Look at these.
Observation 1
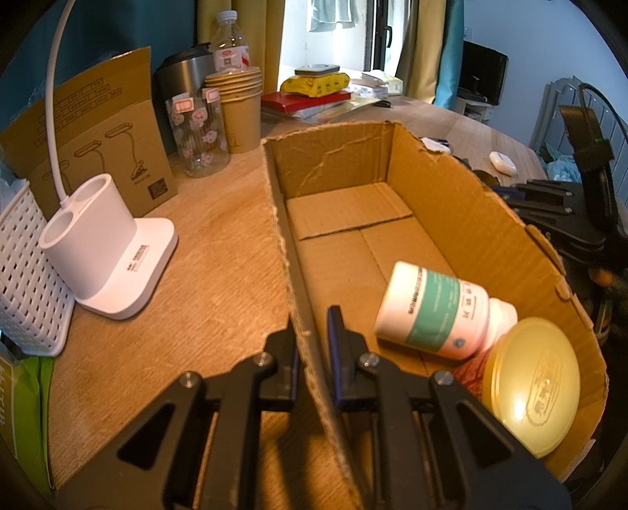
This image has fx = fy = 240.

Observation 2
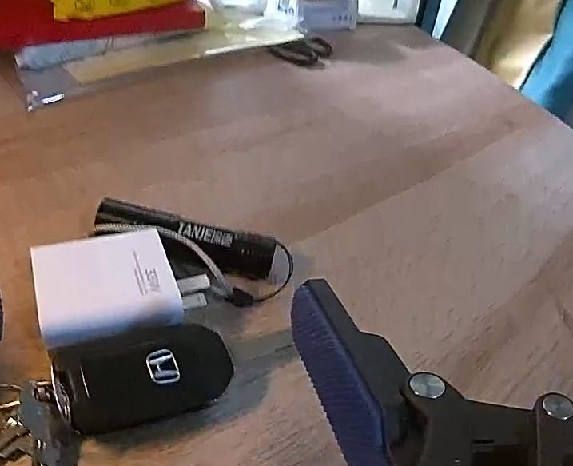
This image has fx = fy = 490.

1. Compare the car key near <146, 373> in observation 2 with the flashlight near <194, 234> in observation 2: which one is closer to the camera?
the car key
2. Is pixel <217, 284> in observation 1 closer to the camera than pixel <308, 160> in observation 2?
yep
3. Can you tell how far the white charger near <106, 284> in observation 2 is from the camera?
about 18.2cm
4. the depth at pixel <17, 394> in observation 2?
about 16.6cm
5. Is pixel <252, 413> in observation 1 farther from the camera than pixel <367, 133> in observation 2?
nope
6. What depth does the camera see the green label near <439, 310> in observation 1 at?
about 9.5cm
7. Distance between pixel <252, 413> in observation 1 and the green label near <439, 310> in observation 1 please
about 8.6cm
